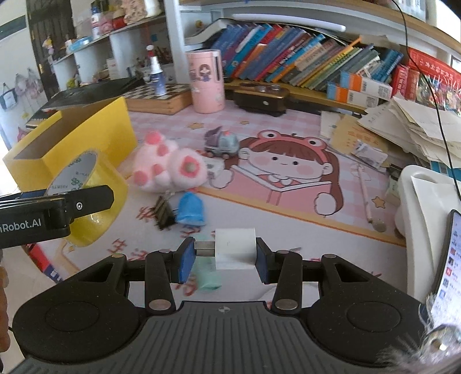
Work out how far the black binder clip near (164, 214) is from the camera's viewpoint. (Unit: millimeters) 270 millimeters.
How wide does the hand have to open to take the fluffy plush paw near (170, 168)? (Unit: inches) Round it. 2 inches.
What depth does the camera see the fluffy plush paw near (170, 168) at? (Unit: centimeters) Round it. 28 centimeters.
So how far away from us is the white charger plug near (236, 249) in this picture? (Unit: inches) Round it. 5 inches.
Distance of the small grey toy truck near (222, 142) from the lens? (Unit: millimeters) 356 millimeters.
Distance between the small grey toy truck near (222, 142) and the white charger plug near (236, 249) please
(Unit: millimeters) 265 millimeters.
